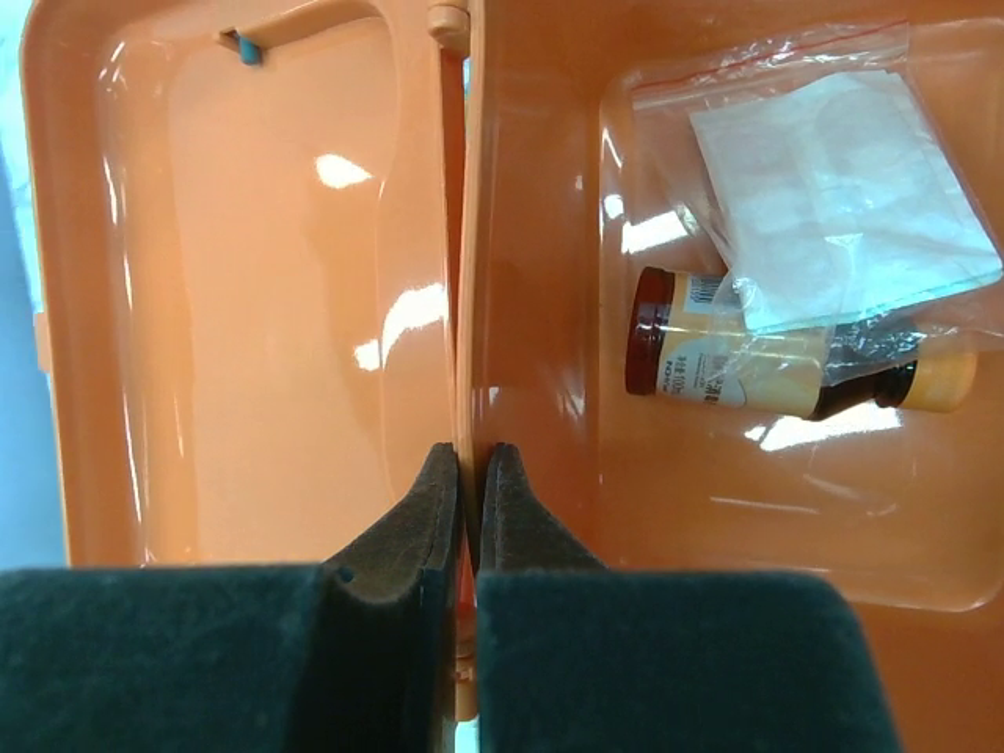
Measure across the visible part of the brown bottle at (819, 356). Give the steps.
Actual size ≈ 9.9 cm
Endpoints: (631, 329), (973, 378)
Apparent size = √((973 − 631)² + (378 − 329)²) = 345 px
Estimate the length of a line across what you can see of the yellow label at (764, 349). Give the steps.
Actual size ≈ 4.6 cm
Endpoints: (666, 332), (824, 360)
Apparent size = √((824 − 666)² + (360 − 332)²) = 160 px
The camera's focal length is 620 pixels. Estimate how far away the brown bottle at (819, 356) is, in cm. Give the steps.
Distance from the camera = focal length × actual size / apparent size = 620 × 9.9 / 345 = 17.8 cm
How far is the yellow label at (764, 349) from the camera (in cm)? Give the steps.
Distance from the camera = focal length × actual size / apparent size = 620 × 4.6 / 160 = 17.8 cm
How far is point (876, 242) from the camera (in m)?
0.171
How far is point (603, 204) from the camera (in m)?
0.224
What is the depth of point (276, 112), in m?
0.188
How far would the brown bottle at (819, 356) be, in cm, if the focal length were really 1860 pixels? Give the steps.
Distance from the camera = focal length × actual size / apparent size = 1860 × 9.9 / 345 = 53.4 cm
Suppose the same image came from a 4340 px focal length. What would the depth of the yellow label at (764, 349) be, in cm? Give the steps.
Distance from the camera = focal length × actual size / apparent size = 4340 × 4.6 / 160 = 124.8 cm
